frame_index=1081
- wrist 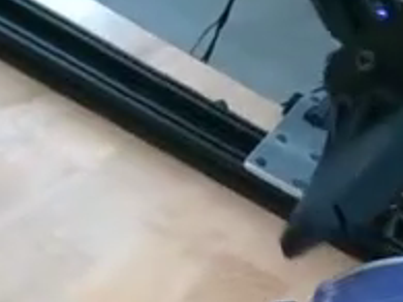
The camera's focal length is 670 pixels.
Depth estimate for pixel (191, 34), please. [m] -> 2.986 m
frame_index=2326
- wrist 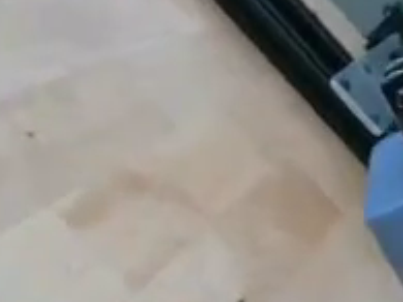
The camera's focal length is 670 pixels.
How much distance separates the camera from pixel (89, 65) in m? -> 0.341 m
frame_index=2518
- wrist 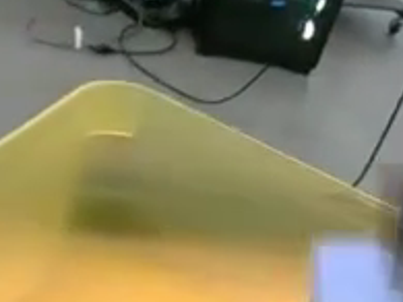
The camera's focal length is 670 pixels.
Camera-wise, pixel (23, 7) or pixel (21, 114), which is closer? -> pixel (21, 114)
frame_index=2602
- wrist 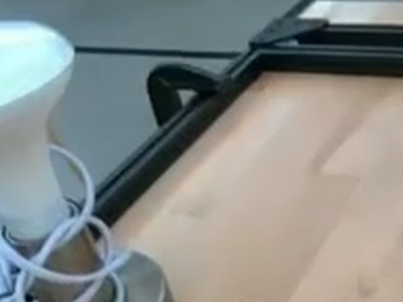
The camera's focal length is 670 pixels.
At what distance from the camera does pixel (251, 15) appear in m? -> 3.208 m
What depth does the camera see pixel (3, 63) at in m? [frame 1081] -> 0.498 m
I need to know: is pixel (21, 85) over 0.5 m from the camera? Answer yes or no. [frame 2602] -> no
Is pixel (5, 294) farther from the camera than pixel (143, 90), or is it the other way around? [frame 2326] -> pixel (143, 90)
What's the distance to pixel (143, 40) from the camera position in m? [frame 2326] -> 0.382 m
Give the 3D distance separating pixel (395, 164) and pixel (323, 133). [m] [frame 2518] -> 0.255 m
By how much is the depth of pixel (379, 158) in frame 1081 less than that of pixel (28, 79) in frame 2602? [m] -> 0.189 m
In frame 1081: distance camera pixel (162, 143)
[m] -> 0.476 m
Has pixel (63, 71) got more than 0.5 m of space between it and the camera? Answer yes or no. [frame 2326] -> no
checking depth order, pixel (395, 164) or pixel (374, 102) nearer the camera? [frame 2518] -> pixel (395, 164)
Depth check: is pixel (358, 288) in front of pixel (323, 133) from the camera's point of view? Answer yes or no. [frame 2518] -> yes
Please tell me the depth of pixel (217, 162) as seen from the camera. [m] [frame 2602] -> 0.530 m
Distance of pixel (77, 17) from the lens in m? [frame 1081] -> 0.601 m
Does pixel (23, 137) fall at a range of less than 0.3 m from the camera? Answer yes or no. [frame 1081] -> no
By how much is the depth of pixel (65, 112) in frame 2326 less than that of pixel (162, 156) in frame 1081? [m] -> 0.163 m
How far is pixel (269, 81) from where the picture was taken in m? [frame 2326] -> 0.442 m
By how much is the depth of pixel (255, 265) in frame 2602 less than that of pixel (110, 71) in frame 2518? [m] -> 1.719 m
